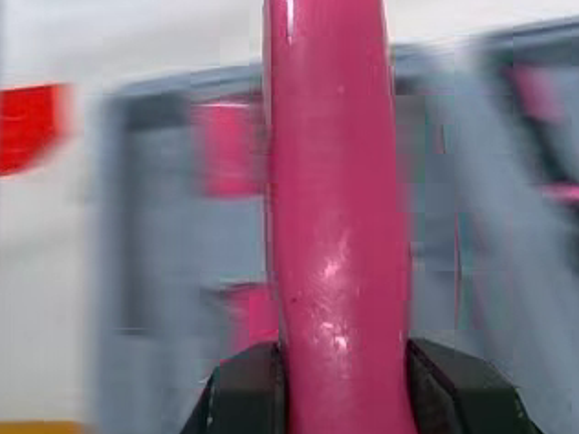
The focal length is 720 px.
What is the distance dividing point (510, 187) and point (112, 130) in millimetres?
131

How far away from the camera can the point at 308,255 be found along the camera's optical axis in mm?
97

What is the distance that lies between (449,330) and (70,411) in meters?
0.11

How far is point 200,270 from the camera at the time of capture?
0.21m

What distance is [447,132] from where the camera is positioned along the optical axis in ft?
0.78

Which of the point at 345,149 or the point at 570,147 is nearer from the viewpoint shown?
the point at 345,149

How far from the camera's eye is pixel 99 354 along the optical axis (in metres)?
0.20

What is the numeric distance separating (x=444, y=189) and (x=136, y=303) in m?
0.10

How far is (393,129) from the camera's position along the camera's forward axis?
112 millimetres

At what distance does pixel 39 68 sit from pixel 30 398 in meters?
0.15

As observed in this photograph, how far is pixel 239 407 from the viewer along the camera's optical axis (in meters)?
0.07

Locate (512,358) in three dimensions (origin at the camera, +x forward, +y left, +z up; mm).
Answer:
(185, -58, -37)

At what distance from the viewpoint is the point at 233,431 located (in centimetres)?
7.1

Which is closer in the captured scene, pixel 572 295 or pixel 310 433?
pixel 310 433

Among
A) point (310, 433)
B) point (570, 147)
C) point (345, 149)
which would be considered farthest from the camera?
point (570, 147)

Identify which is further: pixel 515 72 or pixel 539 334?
pixel 515 72

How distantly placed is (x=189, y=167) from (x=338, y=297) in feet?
0.51

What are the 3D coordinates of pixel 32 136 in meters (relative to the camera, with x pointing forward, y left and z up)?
(0.279, 0.099, 0.030)

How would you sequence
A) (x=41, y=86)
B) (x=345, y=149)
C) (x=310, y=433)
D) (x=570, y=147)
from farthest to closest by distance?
(x=41, y=86), (x=570, y=147), (x=345, y=149), (x=310, y=433)

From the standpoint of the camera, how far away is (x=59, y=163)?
26.7 centimetres

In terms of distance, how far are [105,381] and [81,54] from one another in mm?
165

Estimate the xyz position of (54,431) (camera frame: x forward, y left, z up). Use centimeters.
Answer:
(20.0, 6.8, -6.2)

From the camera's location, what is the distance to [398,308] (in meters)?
0.09
